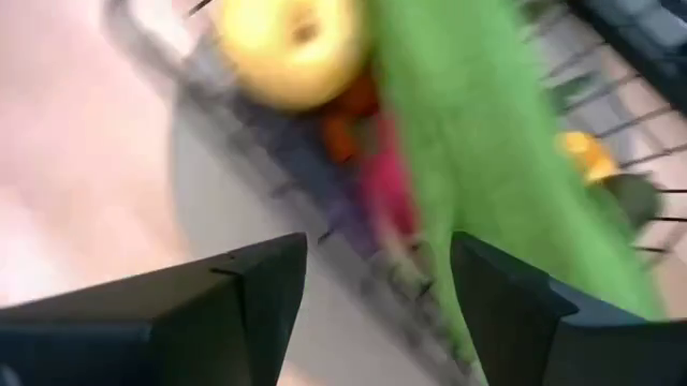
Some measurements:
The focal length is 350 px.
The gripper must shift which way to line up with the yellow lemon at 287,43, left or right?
left
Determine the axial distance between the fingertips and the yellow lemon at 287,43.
~0.077 m
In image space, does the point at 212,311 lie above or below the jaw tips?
below
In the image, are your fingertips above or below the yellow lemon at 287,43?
below
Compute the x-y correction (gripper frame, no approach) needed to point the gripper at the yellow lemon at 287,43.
0.036 m to the left, 0.064 m up
